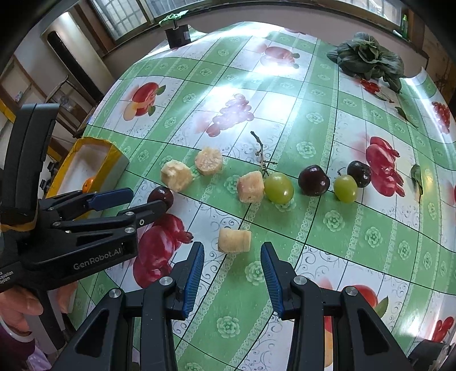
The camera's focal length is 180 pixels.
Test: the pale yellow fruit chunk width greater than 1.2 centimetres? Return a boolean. True
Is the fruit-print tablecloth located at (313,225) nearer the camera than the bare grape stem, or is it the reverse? The fruit-print tablecloth.
